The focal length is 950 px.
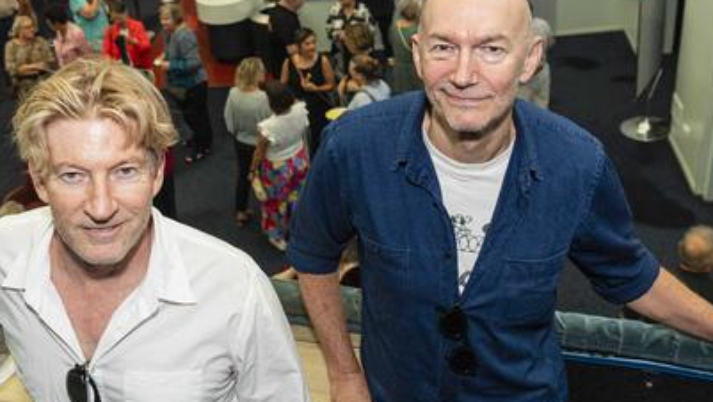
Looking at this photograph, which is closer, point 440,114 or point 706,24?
point 440,114

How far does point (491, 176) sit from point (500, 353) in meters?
0.38

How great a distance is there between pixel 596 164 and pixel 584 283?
16.4 feet

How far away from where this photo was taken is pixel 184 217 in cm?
794

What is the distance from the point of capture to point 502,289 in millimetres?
1959

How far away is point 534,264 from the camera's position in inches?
77.3

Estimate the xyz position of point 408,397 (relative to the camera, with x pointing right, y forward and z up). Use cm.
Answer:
(11, 213, -44)

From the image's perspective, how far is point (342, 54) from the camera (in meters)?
8.68

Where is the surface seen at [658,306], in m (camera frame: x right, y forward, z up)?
(0.68, 2.20, -0.24)

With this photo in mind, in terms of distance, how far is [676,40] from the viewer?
11077 mm

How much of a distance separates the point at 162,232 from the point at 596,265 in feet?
3.14

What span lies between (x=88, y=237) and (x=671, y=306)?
51.4 inches

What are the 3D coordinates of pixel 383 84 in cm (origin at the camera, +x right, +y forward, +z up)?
(20, 707, 86)

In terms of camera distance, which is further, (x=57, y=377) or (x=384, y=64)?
(x=384, y=64)

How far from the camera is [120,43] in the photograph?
8.32 meters

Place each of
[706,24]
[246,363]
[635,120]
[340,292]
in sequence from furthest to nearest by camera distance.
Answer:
1. [635,120]
2. [706,24]
3. [340,292]
4. [246,363]

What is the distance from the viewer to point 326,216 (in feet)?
6.81

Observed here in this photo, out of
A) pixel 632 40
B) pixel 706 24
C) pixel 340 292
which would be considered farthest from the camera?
pixel 632 40

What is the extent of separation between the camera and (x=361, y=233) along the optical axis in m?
2.03

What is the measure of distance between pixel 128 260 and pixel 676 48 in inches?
401

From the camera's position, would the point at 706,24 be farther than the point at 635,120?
No

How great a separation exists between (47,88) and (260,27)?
864 cm

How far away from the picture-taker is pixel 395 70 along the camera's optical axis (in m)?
8.53
